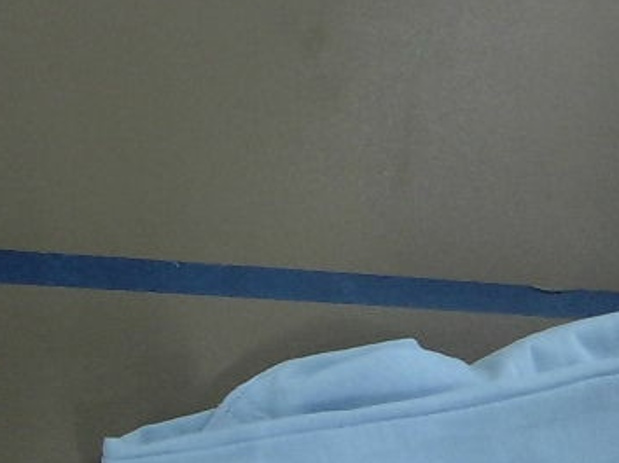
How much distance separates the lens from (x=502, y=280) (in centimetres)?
27.7

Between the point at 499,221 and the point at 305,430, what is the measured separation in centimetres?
10.3

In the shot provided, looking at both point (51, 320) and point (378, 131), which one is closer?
point (51, 320)

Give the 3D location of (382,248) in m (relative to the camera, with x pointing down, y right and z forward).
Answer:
(0.006, 0.023, 0.267)

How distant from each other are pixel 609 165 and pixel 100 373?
19.4cm

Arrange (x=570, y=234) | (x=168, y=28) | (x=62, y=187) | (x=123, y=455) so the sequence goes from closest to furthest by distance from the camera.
1. (x=123, y=455)
2. (x=62, y=187)
3. (x=168, y=28)
4. (x=570, y=234)

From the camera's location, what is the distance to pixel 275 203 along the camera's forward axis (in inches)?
10.26

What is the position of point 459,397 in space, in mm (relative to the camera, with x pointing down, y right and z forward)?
(48, 43, 245)

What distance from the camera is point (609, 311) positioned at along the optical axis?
28.7cm

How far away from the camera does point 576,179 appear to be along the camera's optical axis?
298 millimetres

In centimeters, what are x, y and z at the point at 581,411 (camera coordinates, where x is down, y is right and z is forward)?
(5.4, 8.2, 25.9)

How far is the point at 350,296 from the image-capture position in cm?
26.0

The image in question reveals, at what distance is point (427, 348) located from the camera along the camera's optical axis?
0.856ft

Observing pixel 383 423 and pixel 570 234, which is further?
pixel 570 234

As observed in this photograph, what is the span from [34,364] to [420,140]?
5.75 inches

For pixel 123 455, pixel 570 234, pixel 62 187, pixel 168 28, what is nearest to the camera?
pixel 123 455

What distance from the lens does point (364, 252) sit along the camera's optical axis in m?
0.27

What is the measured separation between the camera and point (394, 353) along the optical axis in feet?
0.80

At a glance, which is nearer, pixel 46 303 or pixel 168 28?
pixel 46 303

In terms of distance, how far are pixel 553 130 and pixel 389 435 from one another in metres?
0.13

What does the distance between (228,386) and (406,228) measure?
79 millimetres

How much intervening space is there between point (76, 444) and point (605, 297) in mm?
180

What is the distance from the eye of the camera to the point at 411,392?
0.24m
